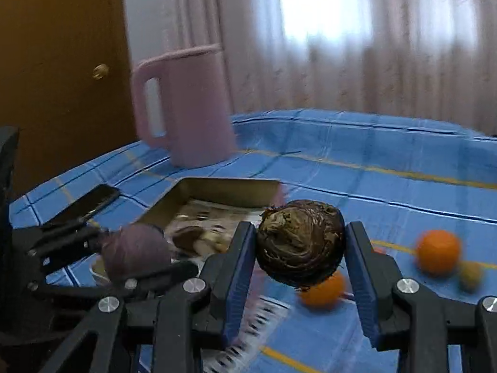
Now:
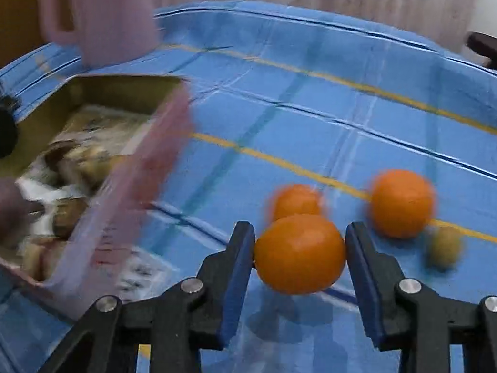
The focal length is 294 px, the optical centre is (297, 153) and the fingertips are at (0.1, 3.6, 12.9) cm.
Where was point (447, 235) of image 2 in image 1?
[469, 268]
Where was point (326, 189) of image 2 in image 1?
[387, 250]
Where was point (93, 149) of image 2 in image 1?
[223, 234]
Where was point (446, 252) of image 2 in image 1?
[471, 281]
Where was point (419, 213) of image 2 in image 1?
[449, 257]
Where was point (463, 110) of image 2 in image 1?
[485, 178]
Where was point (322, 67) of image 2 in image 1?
[375, 162]
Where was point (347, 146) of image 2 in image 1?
[400, 220]
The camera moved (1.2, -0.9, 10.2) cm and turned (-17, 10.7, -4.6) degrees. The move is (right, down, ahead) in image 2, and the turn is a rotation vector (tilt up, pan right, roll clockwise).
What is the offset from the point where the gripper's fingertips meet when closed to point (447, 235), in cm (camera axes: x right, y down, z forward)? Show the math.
Same point in image 1: (469, 268)
Lens distortion: too large to triangulate
Estimated depth ≈ 15.9 cm
Right of the camera ≈ 9.2 cm
Down from the camera ≈ 5.0 cm
Offset = (right, down, depth) - fingertips = (9.2, 5.0, 15.9) - (0.1, 3.6, 12.9) = (9.1, 1.4, 3.0) cm
Between the fingers? no
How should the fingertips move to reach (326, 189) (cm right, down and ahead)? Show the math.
Same point in image 1: (387, 250)
Lens distortion: too large to triangulate
Estimated depth ≈ 20.6 cm
Right of the camera = (x - centre x) · depth / focal length = (326 - 297) · 20.6 / 294 = 2.0 cm
Down from the camera = (y - centre y) · depth / focal length = (189 - 153) · 20.6 / 294 = 2.5 cm
Offset = (right, down, depth) - fingertips = (2.0, 2.5, 20.6) - (0.1, 3.6, 12.9) = (1.9, -1.1, 7.7) cm
Between the fingers? no
